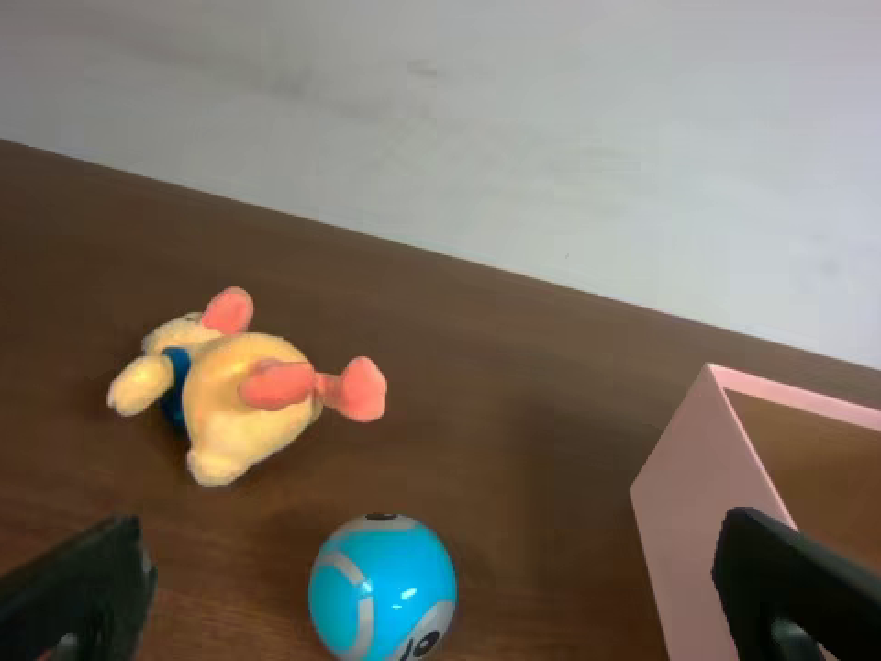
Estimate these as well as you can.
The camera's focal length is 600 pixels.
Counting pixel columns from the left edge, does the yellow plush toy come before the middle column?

yes

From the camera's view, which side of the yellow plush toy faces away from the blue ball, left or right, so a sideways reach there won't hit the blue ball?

left

